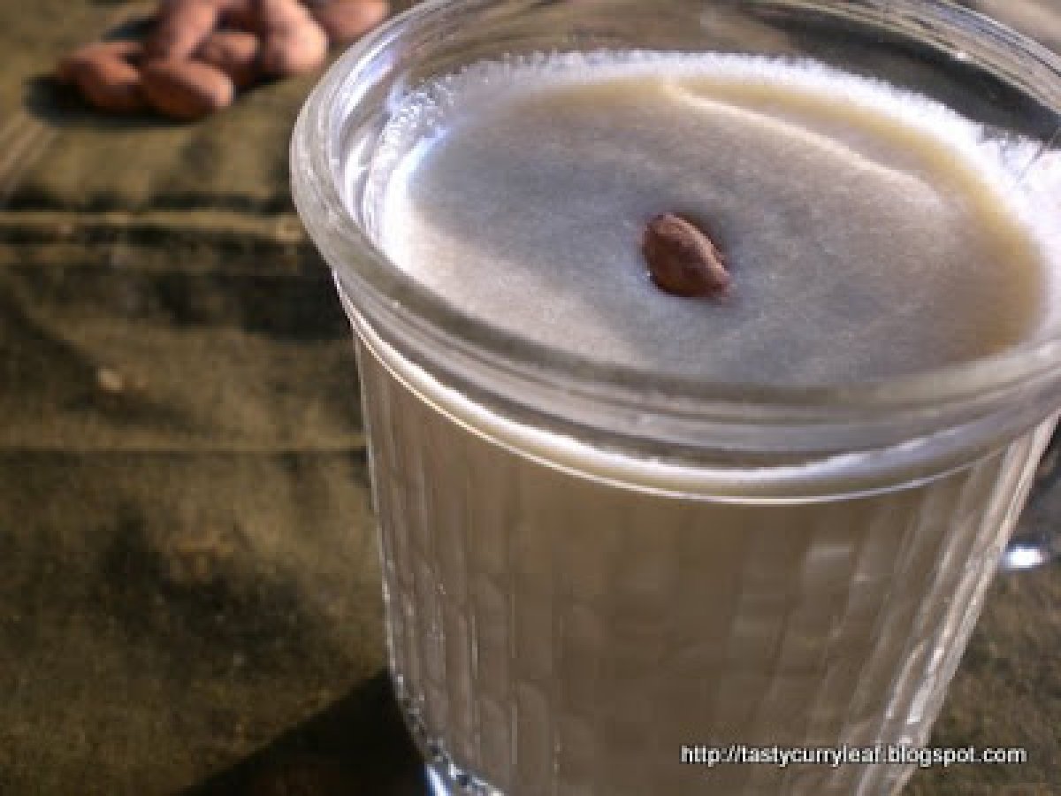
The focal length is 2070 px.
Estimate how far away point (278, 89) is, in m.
0.464
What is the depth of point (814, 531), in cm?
26.5
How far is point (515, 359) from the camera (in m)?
0.250
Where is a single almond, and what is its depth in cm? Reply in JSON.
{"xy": [187, 88], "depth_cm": 44.4}
